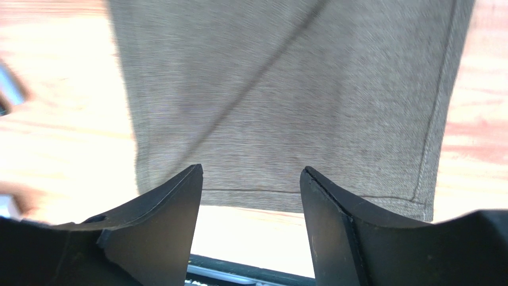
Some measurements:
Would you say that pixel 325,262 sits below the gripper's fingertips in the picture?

yes

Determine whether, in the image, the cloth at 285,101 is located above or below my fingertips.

above

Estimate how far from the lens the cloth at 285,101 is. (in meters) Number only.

0.197

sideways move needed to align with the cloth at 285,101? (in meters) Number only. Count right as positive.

+0.027

